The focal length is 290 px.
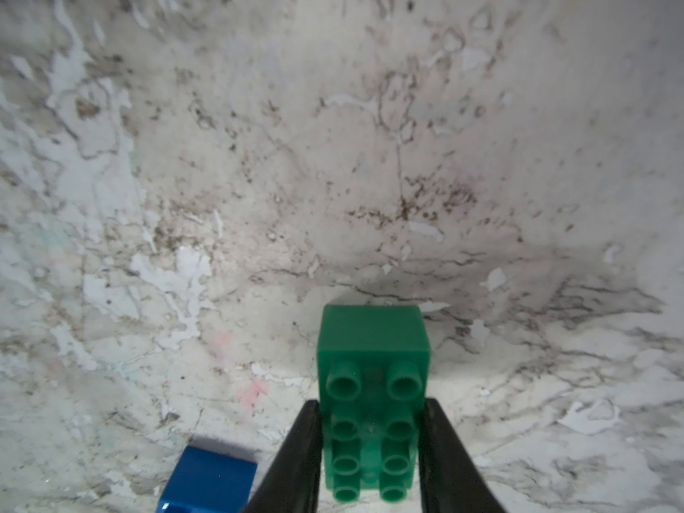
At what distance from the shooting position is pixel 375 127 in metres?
0.071

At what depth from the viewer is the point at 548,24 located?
0.060 m

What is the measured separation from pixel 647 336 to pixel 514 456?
7.2 cm

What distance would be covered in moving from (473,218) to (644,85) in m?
0.048

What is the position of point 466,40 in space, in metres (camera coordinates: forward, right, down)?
(0.062, 0.028, -0.045)

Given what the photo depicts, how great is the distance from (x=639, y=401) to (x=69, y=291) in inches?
8.23

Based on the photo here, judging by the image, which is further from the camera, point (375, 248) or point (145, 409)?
point (145, 409)

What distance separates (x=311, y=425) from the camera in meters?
0.084

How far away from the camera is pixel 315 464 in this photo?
8.6 centimetres

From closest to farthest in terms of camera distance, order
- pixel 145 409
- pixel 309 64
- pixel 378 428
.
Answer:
pixel 309 64 < pixel 378 428 < pixel 145 409

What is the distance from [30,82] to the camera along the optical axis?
0.072 m

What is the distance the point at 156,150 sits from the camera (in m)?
0.077

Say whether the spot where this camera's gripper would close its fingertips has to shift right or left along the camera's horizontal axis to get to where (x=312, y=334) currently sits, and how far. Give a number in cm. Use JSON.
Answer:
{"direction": "left", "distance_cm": 1.8}

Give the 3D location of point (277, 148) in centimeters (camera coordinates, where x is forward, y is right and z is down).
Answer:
(7.5, -1.6, -2.6)

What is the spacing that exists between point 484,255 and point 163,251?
0.096m

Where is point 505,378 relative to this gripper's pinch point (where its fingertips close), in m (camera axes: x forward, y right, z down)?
(0.009, 0.054, -0.007)

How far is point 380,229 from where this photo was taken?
0.270ft

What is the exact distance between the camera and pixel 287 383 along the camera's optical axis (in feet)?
0.361

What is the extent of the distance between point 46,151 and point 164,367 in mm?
70

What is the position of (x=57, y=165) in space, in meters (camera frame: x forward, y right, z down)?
(0.080, -0.074, -0.022)

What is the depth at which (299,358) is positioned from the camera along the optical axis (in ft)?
0.343

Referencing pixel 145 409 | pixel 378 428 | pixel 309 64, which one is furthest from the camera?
pixel 145 409

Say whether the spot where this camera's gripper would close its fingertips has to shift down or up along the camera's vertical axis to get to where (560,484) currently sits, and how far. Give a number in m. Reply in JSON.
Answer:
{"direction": "down", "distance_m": 0.053}

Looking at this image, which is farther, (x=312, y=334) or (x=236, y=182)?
(x=312, y=334)

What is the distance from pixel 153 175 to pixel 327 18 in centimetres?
5.7

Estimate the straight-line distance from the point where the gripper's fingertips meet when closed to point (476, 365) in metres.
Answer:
0.044

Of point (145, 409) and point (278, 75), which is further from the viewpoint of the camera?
point (145, 409)
